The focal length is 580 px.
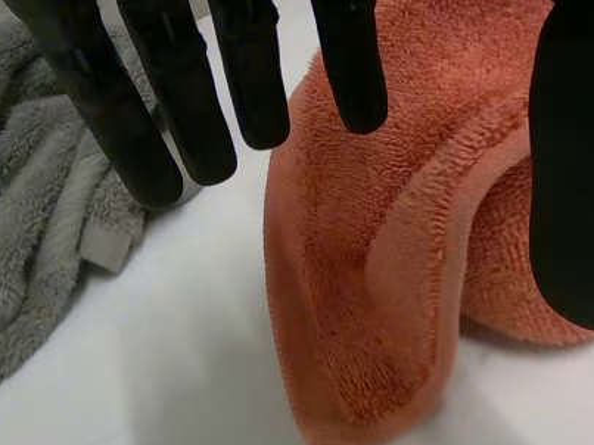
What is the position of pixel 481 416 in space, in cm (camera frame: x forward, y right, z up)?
(18.4, 6.1, -6.4)

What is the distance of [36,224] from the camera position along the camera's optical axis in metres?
0.272

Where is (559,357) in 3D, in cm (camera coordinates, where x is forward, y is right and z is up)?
(19.1, 9.1, -4.6)

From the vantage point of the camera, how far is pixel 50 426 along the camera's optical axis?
0.759ft

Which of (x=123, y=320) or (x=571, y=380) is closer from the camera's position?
(x=571, y=380)

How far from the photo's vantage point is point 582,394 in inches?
7.05

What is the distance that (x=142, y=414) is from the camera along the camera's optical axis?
0.225 m

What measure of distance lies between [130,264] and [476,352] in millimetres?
172

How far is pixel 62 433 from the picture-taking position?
22.8 cm

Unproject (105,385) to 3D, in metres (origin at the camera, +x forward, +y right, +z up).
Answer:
(0.240, -0.079, -0.067)

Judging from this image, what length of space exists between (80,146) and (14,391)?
0.380ft

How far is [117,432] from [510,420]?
0.146m

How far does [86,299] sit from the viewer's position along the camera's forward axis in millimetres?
278

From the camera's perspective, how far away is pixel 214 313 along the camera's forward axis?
0.254 m

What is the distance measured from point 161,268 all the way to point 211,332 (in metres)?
0.051

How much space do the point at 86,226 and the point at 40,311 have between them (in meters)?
0.044

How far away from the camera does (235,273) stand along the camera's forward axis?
26.9 cm

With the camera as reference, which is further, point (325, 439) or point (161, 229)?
point (161, 229)

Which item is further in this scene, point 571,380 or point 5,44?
point 5,44

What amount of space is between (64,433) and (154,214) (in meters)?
0.126

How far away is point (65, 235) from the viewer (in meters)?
0.274
